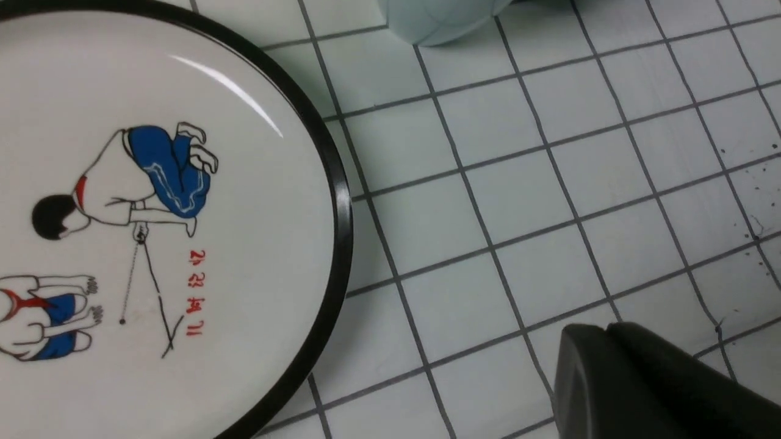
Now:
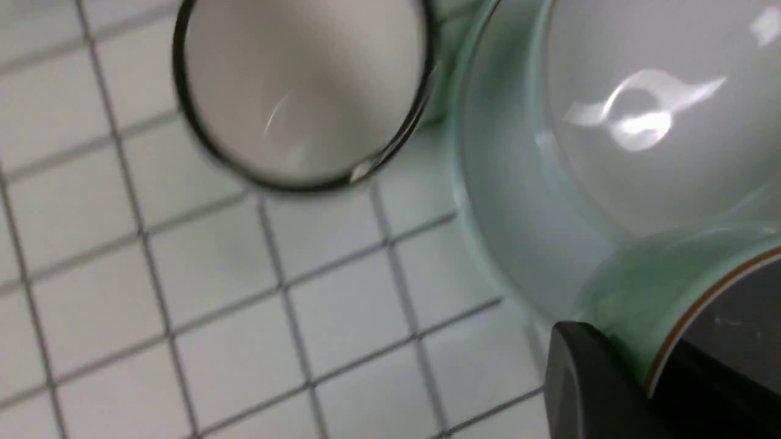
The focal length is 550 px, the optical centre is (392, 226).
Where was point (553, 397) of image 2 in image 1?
on the gripper
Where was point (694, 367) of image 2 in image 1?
on the gripper
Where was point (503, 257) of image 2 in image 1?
out of view
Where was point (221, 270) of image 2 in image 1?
out of view
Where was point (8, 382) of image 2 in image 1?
out of view
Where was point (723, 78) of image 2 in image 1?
out of view
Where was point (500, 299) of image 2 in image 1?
out of view
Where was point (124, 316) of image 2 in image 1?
out of view
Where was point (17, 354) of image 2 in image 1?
out of view
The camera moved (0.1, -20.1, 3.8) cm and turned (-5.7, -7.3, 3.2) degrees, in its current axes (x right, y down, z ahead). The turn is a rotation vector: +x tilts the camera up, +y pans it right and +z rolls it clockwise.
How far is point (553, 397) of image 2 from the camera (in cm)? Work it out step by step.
In image 1: it moves with the camera, so can't triangulate
Depth by eye: about 11.8 cm
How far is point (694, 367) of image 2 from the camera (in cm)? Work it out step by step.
In image 1: it moves with the camera, so can't triangulate
Depth by eye: about 9.7 cm
